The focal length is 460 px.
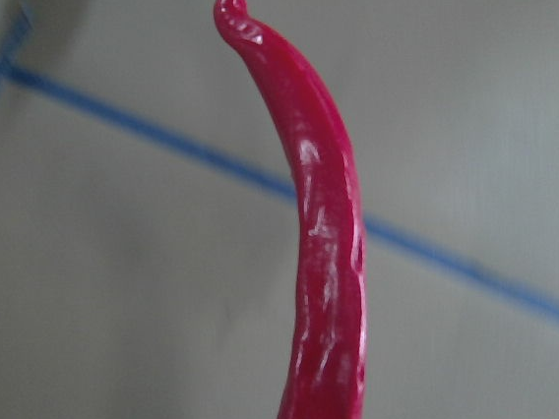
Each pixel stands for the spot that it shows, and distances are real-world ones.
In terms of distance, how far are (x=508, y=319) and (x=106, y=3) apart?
0.987ft

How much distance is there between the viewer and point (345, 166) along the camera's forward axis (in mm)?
150

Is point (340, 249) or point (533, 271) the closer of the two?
point (340, 249)

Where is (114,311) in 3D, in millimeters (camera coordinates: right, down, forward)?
(-92, 57, 253)

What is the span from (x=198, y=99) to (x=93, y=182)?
0.076m

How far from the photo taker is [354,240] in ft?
0.482

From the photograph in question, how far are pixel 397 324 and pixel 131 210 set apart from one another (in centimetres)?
16.6

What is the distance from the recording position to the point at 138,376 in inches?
9.87

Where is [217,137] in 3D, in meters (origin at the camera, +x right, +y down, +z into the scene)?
(-0.036, -0.042, 0.265)

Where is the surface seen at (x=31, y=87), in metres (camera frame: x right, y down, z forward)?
(-0.142, -0.070, 0.262)

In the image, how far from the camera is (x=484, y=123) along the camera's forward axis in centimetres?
26.9

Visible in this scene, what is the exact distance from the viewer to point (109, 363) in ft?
0.823

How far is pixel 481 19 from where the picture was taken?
271 mm

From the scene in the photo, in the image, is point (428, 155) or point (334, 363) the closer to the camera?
point (334, 363)

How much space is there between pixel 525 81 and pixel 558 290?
126 millimetres

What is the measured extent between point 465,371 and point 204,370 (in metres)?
0.151

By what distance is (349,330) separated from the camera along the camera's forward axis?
141 mm

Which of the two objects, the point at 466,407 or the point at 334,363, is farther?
the point at 466,407

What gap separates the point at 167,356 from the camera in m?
0.252

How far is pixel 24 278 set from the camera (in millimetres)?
253

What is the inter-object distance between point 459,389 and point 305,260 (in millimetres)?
173
